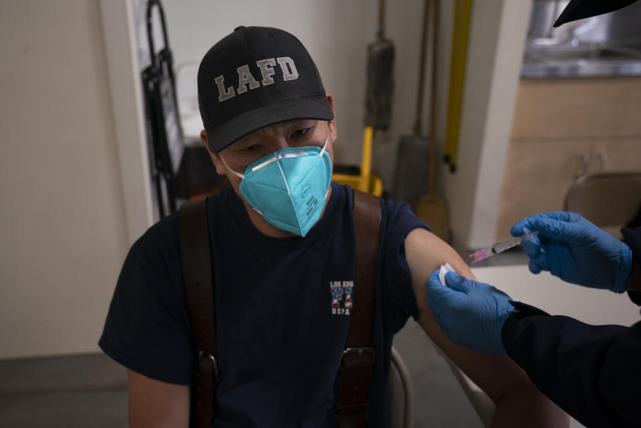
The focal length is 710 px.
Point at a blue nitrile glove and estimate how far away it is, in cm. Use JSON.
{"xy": [577, 251], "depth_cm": 103.2}
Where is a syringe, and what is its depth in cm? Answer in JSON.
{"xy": [503, 245], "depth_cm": 104.1}
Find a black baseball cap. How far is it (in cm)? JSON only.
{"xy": [257, 84], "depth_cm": 98.4}
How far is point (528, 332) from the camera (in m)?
0.843
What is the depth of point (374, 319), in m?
1.075
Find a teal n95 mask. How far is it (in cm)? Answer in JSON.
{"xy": [288, 186], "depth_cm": 98.7}
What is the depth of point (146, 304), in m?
1.037
